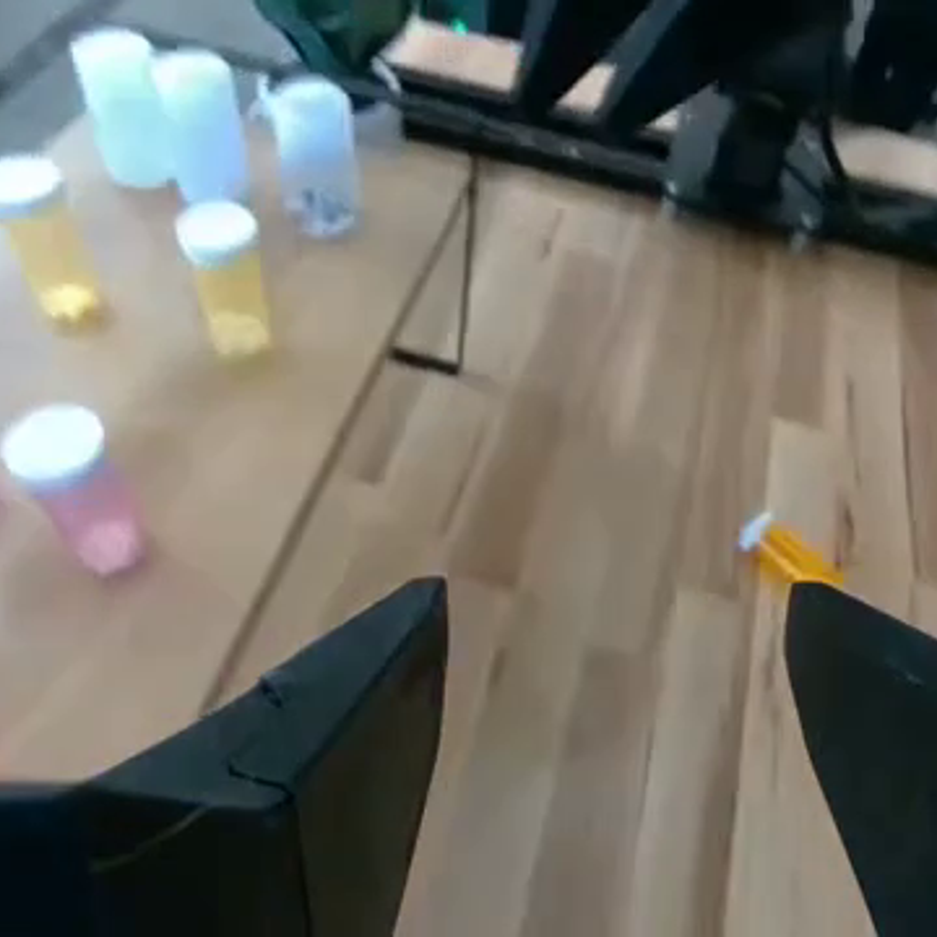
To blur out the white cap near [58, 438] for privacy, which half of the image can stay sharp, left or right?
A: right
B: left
A
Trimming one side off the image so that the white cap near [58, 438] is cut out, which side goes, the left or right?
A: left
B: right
A
